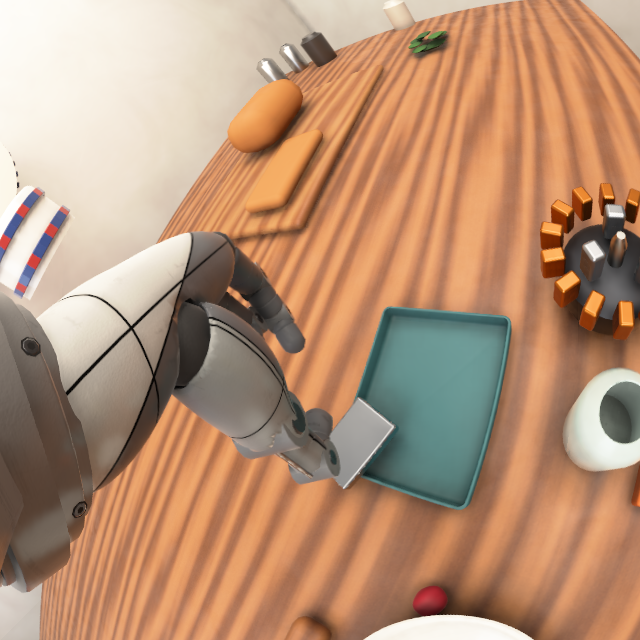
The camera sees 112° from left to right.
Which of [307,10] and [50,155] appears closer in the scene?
[50,155]

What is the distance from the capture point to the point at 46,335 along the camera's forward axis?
4.8 cm

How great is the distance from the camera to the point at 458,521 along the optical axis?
235 millimetres

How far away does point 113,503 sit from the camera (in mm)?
524

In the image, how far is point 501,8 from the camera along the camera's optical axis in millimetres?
607

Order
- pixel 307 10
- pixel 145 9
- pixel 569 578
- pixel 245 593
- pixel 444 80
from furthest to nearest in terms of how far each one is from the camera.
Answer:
pixel 307 10, pixel 145 9, pixel 444 80, pixel 245 593, pixel 569 578

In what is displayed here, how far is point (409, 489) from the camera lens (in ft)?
0.878

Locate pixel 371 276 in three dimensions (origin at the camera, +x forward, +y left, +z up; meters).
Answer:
(0.417, -0.066, 0.056)

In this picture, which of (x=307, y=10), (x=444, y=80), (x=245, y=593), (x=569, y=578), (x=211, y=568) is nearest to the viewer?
(x=569, y=578)

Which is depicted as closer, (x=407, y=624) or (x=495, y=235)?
(x=407, y=624)

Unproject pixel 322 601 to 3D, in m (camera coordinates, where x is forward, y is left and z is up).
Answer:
(0.254, -0.003, -0.293)

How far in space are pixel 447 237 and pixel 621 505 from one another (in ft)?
1.143

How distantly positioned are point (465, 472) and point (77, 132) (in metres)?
1.413

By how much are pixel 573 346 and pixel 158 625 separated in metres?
0.700

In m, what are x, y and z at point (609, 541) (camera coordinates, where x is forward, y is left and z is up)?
(0.148, -0.236, -0.181)

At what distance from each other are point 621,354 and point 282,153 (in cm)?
67.4

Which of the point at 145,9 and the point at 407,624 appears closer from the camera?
the point at 407,624

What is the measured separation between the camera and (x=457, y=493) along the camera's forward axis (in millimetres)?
245

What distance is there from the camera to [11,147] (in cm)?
64.1

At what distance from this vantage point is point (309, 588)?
269mm

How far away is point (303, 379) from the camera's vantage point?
0.404 metres

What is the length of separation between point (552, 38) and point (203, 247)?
92.3cm

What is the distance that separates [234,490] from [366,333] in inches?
10.48
